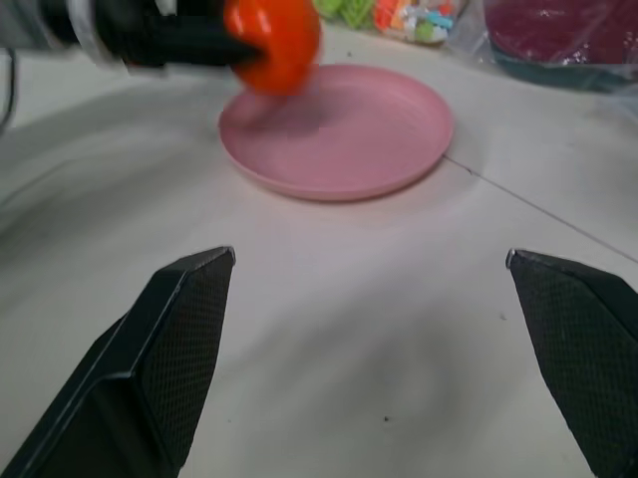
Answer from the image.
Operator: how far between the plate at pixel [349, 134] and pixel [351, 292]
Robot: 0.169 m
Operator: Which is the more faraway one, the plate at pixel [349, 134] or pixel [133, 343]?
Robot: The plate at pixel [349, 134]
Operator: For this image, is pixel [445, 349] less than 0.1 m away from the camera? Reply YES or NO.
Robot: NO
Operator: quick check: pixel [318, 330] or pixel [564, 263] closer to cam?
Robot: Pixel [564, 263]
